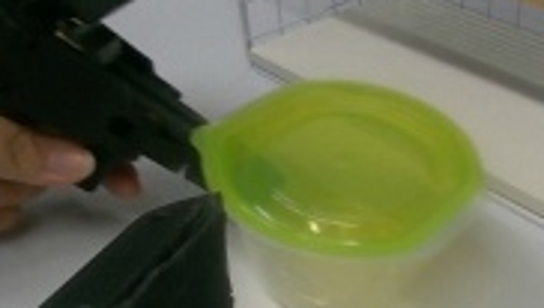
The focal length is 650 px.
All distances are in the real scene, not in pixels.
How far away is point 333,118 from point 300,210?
0.047 meters

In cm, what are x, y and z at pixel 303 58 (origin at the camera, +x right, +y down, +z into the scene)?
(2.2, -6.2, 43.7)

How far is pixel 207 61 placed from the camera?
0.474m

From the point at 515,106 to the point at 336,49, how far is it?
5.19 inches

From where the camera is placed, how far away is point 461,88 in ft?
1.273

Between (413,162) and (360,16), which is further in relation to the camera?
(360,16)

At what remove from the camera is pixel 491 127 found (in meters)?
0.351

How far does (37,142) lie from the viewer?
0.285 metres

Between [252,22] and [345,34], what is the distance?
0.089 meters

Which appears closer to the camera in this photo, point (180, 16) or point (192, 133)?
point (192, 133)

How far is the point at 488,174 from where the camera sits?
0.318m

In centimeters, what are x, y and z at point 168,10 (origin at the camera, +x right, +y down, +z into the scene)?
(-7.8, -11.3, 55.5)

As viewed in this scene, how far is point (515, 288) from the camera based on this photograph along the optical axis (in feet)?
0.882

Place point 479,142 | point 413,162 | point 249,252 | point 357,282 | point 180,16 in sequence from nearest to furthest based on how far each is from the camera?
point 357,282 < point 413,162 < point 249,252 < point 479,142 < point 180,16

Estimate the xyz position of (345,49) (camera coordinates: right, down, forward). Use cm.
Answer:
(5.0, -7.0, 44.3)

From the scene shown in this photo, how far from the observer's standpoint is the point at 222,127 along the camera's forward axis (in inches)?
11.32

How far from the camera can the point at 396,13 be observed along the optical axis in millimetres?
484

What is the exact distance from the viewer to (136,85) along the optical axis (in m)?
0.286

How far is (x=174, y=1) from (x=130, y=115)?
12.28 inches

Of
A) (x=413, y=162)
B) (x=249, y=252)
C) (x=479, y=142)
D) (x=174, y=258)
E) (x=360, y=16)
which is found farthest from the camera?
(x=360, y=16)

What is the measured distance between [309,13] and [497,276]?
30.6 centimetres

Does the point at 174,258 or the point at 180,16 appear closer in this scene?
the point at 174,258

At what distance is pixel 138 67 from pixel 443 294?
0.168m
